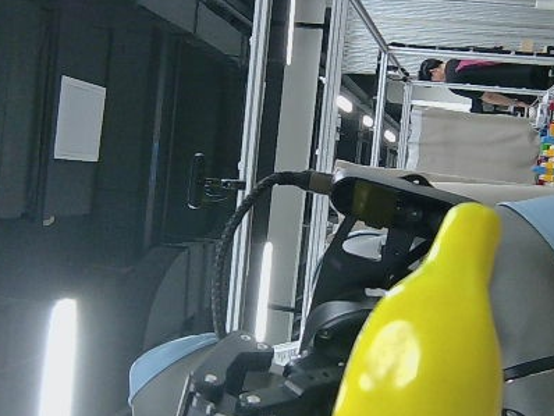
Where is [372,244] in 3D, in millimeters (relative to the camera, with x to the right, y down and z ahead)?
(53, 20, 353)

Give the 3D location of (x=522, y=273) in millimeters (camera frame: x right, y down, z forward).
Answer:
(158, 42, 403)

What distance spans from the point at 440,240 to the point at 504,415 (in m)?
0.160

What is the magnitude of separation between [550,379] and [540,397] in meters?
0.013

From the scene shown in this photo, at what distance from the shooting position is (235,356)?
0.276m

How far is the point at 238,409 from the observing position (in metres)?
0.251

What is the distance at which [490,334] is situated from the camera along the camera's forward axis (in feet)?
0.403

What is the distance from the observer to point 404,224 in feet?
1.092

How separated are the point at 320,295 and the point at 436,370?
23.9cm

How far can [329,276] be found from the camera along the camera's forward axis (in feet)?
1.145

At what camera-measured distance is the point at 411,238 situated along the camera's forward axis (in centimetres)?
34.3

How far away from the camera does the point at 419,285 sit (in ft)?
0.428

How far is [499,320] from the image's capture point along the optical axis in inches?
15.48

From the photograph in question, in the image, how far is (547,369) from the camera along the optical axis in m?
0.373

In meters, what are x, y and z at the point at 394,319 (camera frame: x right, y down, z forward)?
(0.023, 0.022, 0.124)
